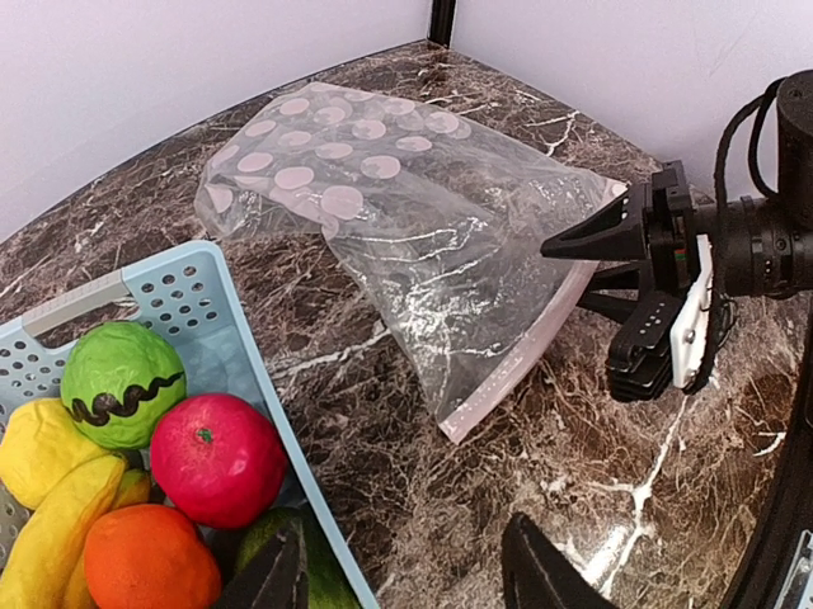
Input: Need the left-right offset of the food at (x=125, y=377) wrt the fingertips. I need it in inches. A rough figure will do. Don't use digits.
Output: Left by six inches.
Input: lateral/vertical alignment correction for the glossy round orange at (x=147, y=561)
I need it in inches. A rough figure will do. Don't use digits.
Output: Left by five inches, down by three inches.
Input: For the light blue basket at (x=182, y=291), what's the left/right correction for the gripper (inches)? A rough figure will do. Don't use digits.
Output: Left by six inches.
